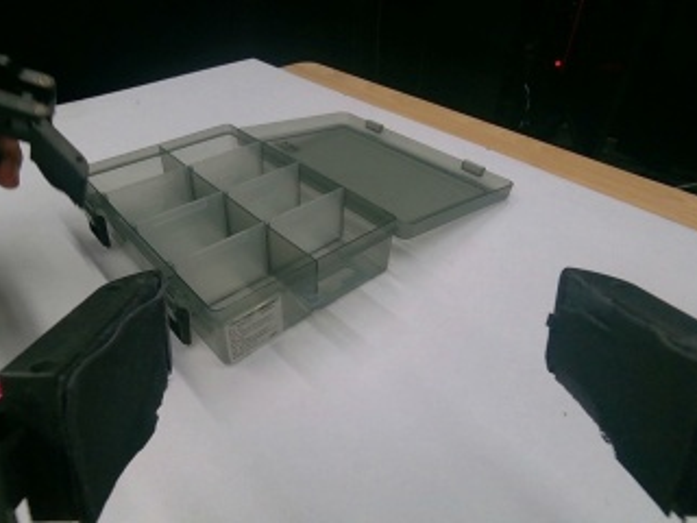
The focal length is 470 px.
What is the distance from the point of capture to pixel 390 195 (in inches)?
15.29

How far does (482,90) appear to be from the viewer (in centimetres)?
156.9

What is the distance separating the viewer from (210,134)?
388 mm

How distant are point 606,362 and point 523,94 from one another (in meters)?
1.979

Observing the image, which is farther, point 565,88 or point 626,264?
point 565,88

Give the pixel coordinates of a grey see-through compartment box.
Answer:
[240,219]

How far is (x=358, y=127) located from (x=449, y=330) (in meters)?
0.286

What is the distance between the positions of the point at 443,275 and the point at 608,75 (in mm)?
1619

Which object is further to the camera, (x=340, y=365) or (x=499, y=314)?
(x=499, y=314)

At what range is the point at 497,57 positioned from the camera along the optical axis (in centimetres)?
150.3

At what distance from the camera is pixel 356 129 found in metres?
0.491

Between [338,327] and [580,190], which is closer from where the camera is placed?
[338,327]

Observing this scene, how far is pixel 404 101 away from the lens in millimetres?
613

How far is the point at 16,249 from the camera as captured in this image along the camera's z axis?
1.042 feet

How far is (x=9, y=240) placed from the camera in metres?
0.325

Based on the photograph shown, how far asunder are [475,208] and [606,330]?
304 millimetres

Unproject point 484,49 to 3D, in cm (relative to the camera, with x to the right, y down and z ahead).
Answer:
(42.2, -66.3, 149.9)

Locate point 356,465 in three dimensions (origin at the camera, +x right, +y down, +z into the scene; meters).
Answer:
(0.003, 0.090, 0.209)
